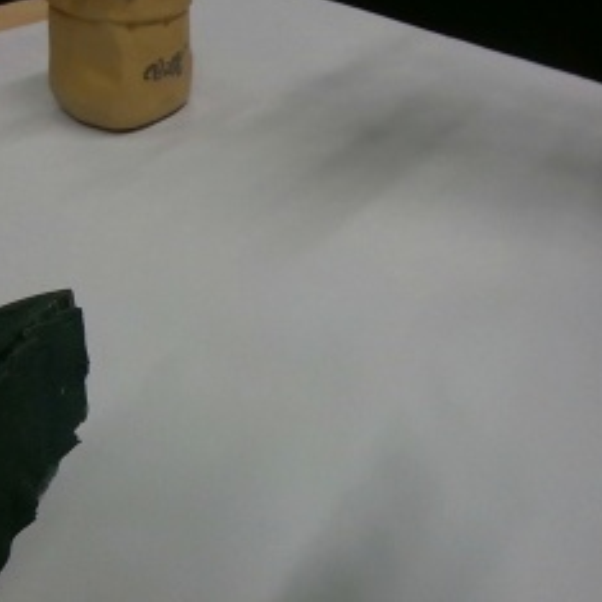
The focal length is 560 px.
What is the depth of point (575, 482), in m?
0.189
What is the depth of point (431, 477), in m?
0.183
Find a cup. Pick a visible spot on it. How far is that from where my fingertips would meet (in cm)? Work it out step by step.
Where the fingertips would meet: pixel (352, 326), depth: about 11.2 cm
Cup: pixel (119, 57), depth: about 28.9 cm
Ahead = object depth - fingertip depth = 28.9 - 11.2 = 17.7 cm
Right of the fingertips: about -10.5 cm
Down from the fingertips: about -13.0 cm
Total distance = sqrt(ahead^2 + right^2 + down^2) = sqrt(17.7^2 + (-10.5)^2 + (-13.0)^2) = 24.3 cm
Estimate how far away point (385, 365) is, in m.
0.216
